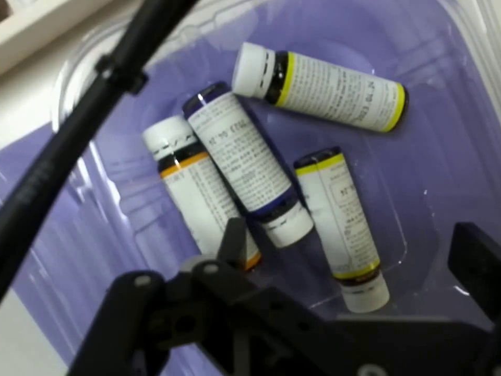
The longest measurement of the bottle near (217, 118) is around eight centimetres.
